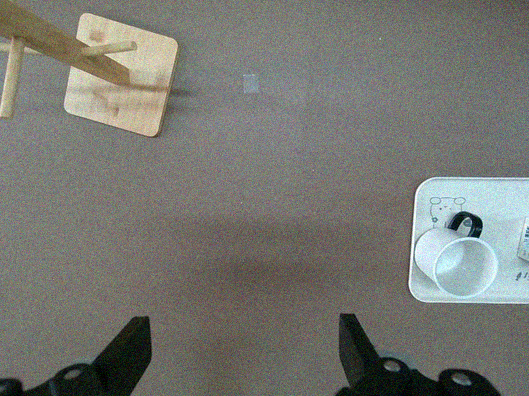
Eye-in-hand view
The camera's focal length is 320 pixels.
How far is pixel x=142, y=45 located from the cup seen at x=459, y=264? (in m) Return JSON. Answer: {"estimate_m": 0.630}
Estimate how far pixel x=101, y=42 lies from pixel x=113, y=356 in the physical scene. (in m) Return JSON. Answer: {"estimate_m": 0.540}
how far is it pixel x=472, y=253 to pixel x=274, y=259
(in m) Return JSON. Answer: {"estimate_m": 0.318}
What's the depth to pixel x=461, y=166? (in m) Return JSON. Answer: {"estimate_m": 0.528}
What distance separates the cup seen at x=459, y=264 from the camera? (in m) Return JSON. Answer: {"estimate_m": 0.533}
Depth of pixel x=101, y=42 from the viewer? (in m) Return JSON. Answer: {"estimate_m": 0.505}
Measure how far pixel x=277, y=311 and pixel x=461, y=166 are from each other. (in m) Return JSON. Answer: {"estimate_m": 0.399}
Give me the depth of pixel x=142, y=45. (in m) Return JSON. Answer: {"estimate_m": 0.506}
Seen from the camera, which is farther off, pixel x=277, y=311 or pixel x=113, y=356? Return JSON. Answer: {"estimate": "pixel x=277, y=311"}
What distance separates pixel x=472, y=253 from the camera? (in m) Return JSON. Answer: {"estimate_m": 0.503}
